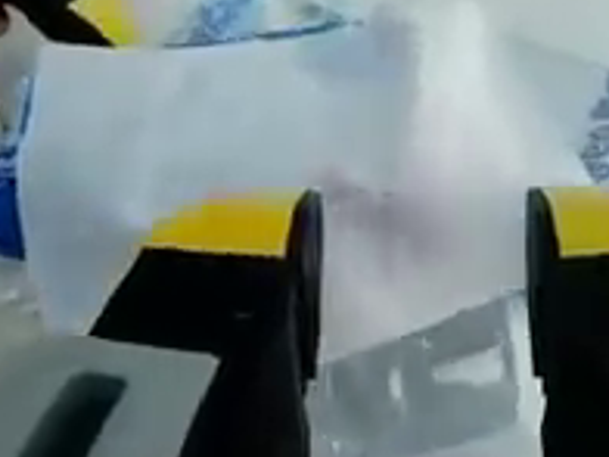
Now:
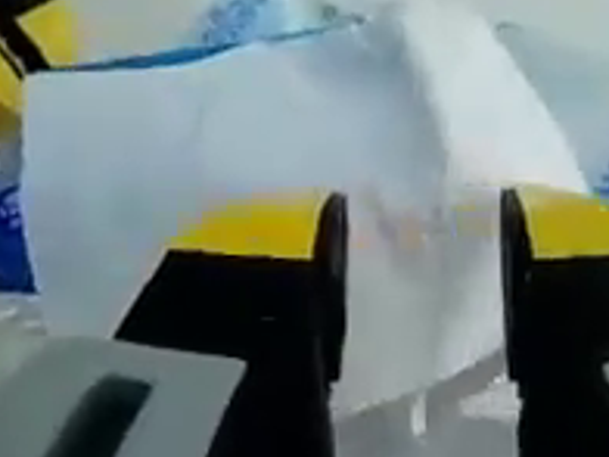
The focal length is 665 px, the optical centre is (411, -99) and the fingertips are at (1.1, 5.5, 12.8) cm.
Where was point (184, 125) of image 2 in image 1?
[171, 121]
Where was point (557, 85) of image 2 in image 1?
[539, 81]
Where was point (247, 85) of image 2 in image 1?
[232, 83]
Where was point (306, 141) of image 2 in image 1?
[287, 138]
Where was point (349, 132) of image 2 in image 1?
[330, 129]
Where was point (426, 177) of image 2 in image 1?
[407, 172]
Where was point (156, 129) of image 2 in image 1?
[145, 124]
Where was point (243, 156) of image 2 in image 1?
[225, 153]
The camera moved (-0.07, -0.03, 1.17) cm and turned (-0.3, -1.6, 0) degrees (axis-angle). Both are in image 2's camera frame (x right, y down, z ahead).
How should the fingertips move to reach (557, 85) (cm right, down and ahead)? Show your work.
Same point in image 1: (539, 81)
Lens distortion: small
With the camera's turn undone = (539, 81) rotated by (0.3, 1.6, 0) degrees = (558, 78)
Parallax in y = 78 - 85 = -7 px, too small to triangulate
Depth ≈ 23.7 cm
Right of the camera ≈ 5.4 cm
Down from the camera ≈ 6.9 cm
Offset = (right, down, depth) - fingertips = (5.4, 6.9, 23.7) - (1.1, 5.5, 12.8) = (4.3, 1.4, 10.9) cm
Would closing now pinch that exact spot? no
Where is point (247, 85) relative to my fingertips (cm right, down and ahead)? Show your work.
Same point in image 1: (232, 83)
Lens distortion: too large to triangulate
Depth ≈ 15.4 cm
Right of the camera ≈ -4.0 cm
Down from the camera ≈ 4.5 cm
Offset = (right, down, depth) - fingertips = (-4.0, 4.5, 15.4) - (1.1, 5.5, 12.8) = (-5.1, -1.0, 2.6) cm
Would closing now pinch that exact spot? no
